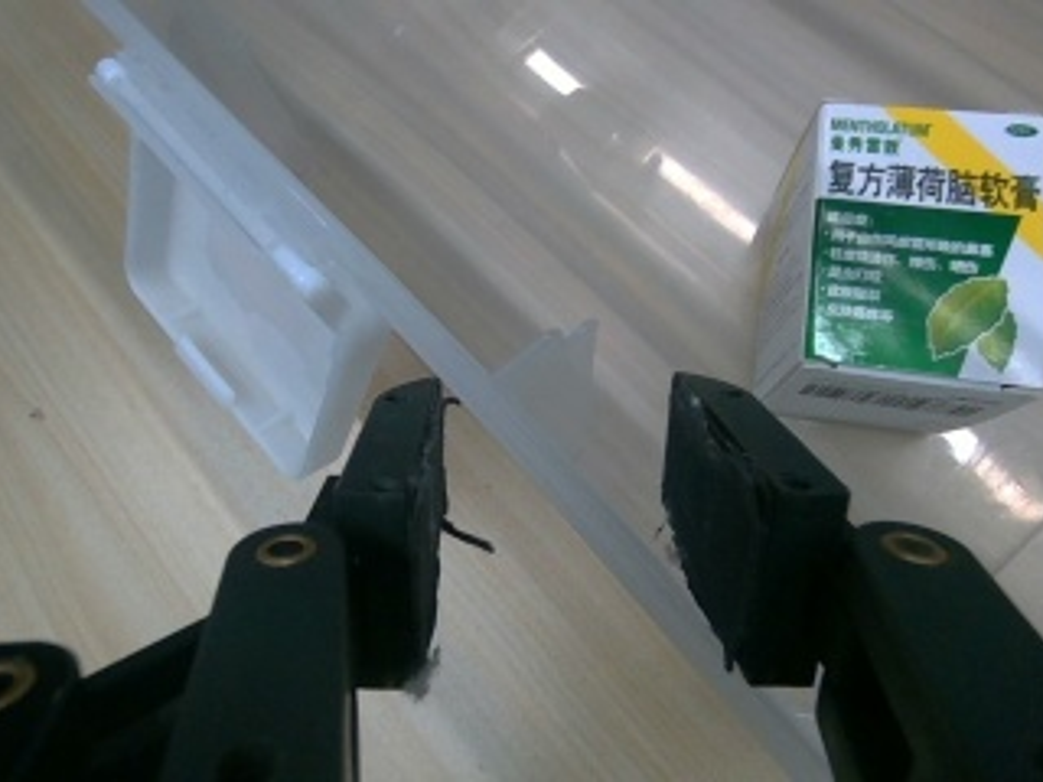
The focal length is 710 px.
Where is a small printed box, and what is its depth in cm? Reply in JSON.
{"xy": [901, 239], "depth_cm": 14.5}
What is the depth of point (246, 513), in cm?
19.9
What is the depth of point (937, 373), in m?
0.138
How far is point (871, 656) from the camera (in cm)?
6.2
